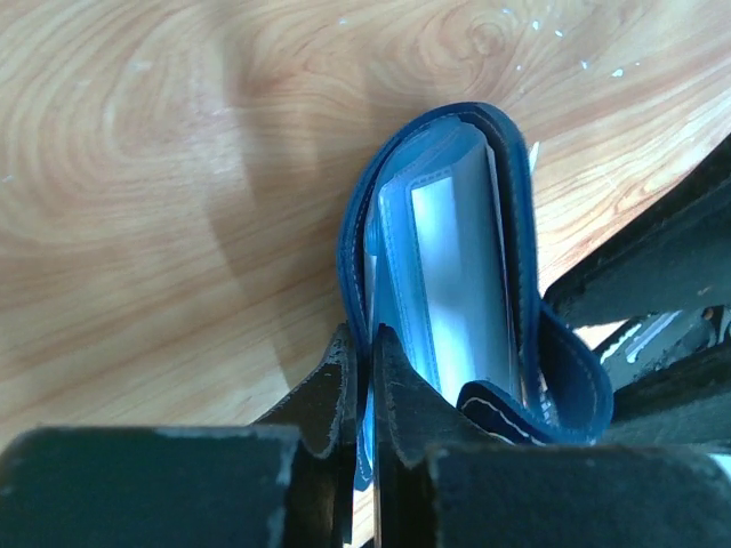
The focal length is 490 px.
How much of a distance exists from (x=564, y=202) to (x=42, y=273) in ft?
0.625

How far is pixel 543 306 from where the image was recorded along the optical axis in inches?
4.77

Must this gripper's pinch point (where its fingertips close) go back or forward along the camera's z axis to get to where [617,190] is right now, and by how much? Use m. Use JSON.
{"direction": "forward", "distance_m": 0.086}

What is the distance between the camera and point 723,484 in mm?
32

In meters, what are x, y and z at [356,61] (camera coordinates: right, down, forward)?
(-0.002, -0.059, 0.137)

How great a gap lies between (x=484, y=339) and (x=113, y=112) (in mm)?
107

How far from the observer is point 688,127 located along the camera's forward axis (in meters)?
0.261

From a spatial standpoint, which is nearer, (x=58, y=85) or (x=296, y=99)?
(x=58, y=85)

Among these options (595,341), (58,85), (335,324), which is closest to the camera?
(58,85)

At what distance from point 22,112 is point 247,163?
4.8 centimetres

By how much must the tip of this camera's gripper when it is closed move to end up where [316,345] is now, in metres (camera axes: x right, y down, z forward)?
(-0.016, 0.003, 0.006)

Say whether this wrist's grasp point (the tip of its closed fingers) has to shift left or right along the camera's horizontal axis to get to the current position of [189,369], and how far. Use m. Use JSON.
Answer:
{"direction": "left", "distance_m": 0.048}

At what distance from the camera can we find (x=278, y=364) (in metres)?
0.148

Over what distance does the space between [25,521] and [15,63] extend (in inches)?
3.84

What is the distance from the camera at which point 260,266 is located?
137mm

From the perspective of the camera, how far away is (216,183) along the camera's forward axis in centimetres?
12.4

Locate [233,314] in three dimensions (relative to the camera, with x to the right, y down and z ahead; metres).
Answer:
(-0.036, 0.011, 0.136)

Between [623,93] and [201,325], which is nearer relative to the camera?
[201,325]

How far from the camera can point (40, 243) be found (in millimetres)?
105

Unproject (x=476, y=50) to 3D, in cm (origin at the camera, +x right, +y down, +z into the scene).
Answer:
(3.7, -7.3, 16.1)

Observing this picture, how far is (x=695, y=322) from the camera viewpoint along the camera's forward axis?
0.339 meters

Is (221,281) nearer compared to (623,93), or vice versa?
(221,281)

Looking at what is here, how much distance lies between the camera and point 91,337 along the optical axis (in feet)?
0.380

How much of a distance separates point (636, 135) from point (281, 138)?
0.185 m

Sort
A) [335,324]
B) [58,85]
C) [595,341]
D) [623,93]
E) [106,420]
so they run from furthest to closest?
[595,341] > [623,93] > [335,324] > [106,420] > [58,85]

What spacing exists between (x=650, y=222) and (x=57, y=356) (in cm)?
13.4

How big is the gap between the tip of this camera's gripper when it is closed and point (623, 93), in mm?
165
